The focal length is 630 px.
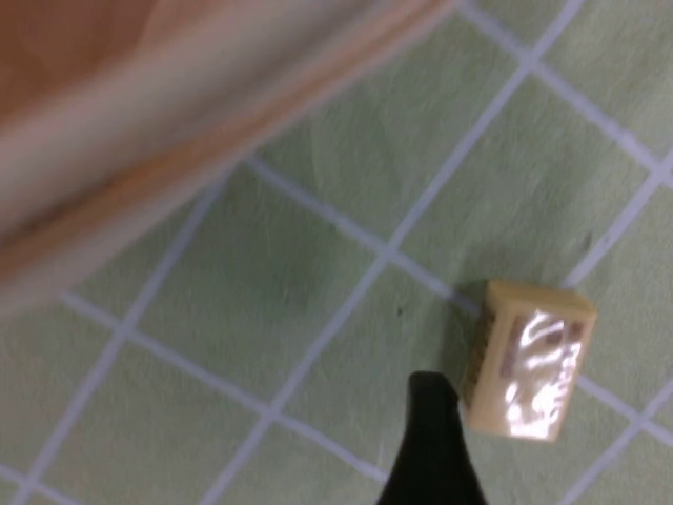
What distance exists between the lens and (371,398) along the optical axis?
0.166 meters

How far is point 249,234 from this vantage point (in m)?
0.151

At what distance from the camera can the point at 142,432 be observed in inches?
6.42

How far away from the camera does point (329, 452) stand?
0.167 meters

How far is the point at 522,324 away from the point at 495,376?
1.3 cm

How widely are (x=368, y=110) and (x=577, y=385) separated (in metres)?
0.086

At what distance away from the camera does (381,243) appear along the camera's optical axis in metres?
0.154

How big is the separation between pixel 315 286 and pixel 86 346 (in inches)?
2.28

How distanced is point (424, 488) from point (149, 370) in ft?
0.330

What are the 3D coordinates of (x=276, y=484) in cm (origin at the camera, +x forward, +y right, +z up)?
(17.0, -1.5, -6.0)

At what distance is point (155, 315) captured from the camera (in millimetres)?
156

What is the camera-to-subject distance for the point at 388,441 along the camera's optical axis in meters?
0.168

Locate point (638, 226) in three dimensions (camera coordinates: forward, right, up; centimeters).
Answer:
(15.3, 7.3, 0.8)

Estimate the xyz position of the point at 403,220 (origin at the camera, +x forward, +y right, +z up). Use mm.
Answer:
(152, 17, 10)

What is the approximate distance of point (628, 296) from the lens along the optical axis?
15.8 cm

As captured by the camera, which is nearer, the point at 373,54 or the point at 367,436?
the point at 373,54

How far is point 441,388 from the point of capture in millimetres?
103

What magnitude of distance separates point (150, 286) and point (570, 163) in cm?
10.4

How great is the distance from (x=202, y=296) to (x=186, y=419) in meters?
0.034
